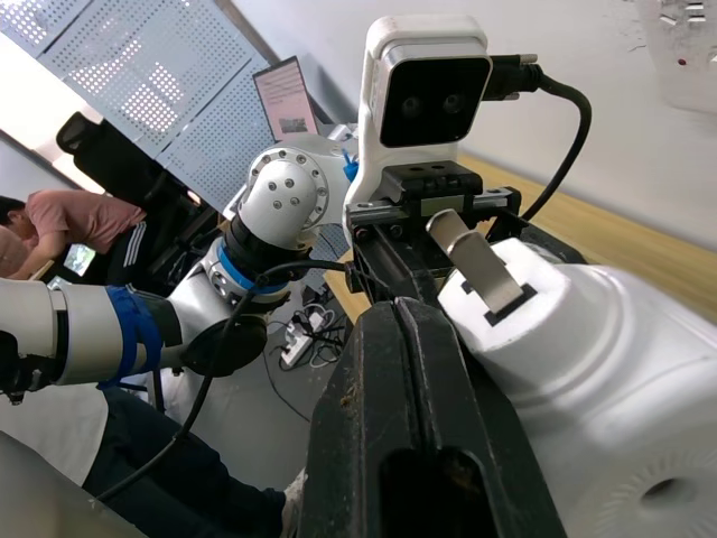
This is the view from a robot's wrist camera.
Along the viewing direction, how far away is the heater located at x=611, y=382? Tell me briefly. About 6.9 centimeters.
farther from camera: point x=141, y=57 than point x=605, y=252? Answer yes or no. yes
What's the depth of point x=257, y=56 in this frame? Tell me briefly. I'd estimate 128.1 centimeters.
Which one is more in the foreground, point x=430, y=333 or point x=392, y=269? Tell me briefly. Point x=430, y=333.
the camera and point x=616, y=195 less than 87 centimeters apart? Answer yes or no. yes
please estimate depth for point x=253, y=342
Tell me briefly. About 34.5 centimeters.
